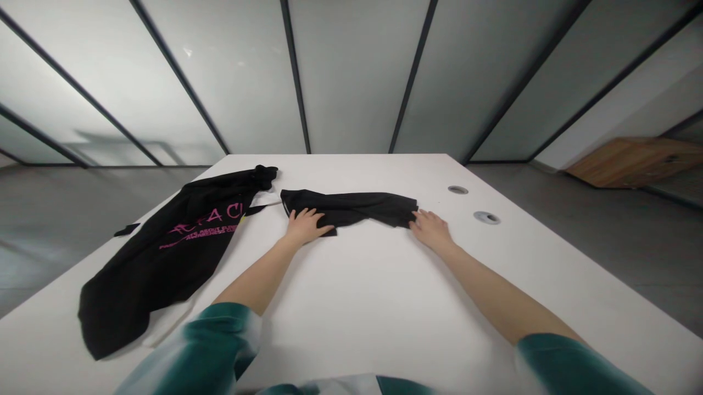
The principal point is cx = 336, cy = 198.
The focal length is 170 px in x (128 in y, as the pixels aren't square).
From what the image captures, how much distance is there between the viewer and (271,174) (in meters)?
0.70

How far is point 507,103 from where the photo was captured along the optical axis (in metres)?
1.63

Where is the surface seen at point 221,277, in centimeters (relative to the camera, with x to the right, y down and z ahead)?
(-25.4, 23.4, 37.9)

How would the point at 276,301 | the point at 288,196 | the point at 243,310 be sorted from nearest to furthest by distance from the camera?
1. the point at 243,310
2. the point at 276,301
3. the point at 288,196

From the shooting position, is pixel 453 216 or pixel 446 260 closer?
pixel 446 260

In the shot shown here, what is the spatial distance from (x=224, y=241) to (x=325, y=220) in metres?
0.27

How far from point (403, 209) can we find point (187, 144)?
8.226ft

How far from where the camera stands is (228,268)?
0.40 metres

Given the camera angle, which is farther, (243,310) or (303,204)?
(303,204)

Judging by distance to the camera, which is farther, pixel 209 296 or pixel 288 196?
pixel 288 196

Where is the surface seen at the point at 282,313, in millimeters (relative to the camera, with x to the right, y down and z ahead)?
(-102, 291, 324)

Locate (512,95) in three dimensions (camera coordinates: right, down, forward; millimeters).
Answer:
(1613, -1261, 1562)

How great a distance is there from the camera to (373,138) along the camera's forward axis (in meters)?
1.98

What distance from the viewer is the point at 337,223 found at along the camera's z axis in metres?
0.50

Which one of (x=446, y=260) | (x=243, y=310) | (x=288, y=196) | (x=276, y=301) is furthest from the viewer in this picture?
(x=288, y=196)

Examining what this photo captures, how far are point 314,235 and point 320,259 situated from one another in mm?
77

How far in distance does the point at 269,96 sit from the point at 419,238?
6.723 feet

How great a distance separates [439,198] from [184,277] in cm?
76.3

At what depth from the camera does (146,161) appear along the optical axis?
7.932 feet

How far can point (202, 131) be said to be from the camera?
178.8cm

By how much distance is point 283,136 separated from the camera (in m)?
1.95

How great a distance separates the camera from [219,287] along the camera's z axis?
1.192 feet

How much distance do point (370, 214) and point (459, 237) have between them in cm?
24.8
